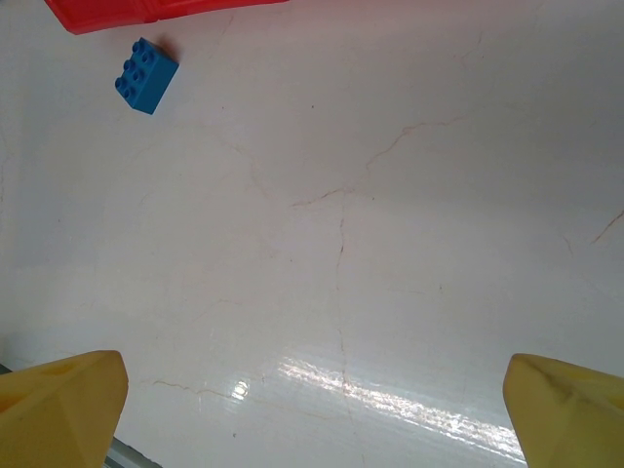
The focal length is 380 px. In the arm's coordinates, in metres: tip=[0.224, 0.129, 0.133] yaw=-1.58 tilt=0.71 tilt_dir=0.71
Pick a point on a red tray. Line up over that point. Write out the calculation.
Red tray: pixel (81, 17)
Spot straight below the gripper: (430, 309)
Error right in the picture ≈ -0.270 m
Error up in the picture ≈ 0.222 m
Picture right, in the arm's axes = (cos(yaw), sin(yaw)) = (cos(-1.58), sin(-1.58)) = (-0.009, -1.000)
Picture up, in the arm's axes = (-sin(yaw), cos(yaw)) = (1.000, -0.009)
Move = error right × picture right + error up × picture up = -0.270 × (-0.009, -1.000) + 0.222 × (1.000, -0.009) = (0.224, 0.268) m
Target = tip + move = (0.224, 0.129) + (0.224, 0.268) = (0.448, 0.397) m
Distance to move = √(0.224² + 0.268²) = 0.349 m
Lined up to begin with (within 0.02 m)? 0.349 ≥ 0.02, so no
